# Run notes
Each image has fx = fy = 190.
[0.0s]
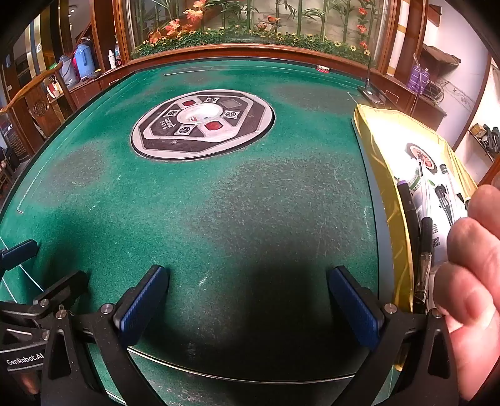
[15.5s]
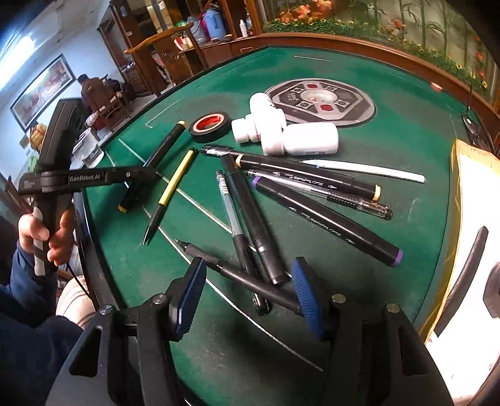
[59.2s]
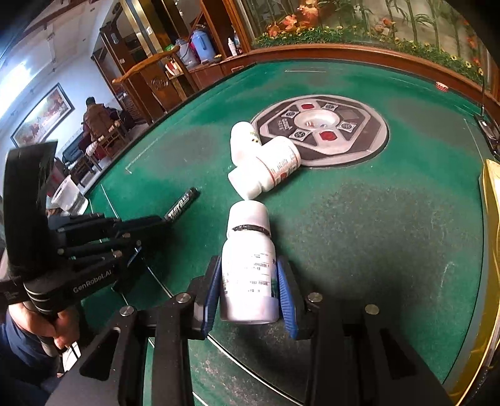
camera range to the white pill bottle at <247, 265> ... 100 millimeters.
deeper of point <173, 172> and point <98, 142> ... Point <98, 142>.
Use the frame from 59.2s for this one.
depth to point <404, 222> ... 117 millimeters.
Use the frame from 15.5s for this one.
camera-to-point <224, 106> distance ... 306 millimeters.
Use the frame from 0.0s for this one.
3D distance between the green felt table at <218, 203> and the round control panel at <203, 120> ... 132 millimeters.
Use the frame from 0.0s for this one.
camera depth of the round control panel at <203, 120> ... 216 millimeters.
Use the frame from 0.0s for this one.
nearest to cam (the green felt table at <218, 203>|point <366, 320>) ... Point <366, 320>.
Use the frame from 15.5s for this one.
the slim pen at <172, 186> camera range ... 209 millimeters.
